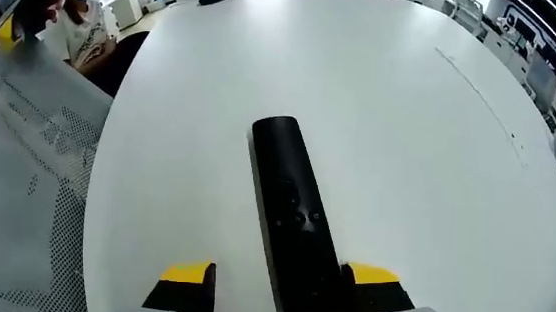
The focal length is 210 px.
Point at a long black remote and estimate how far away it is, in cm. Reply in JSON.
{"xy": [302, 247], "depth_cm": 11.6}
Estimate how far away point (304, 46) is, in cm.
24.5
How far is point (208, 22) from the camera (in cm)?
31.2
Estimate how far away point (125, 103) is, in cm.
20.4
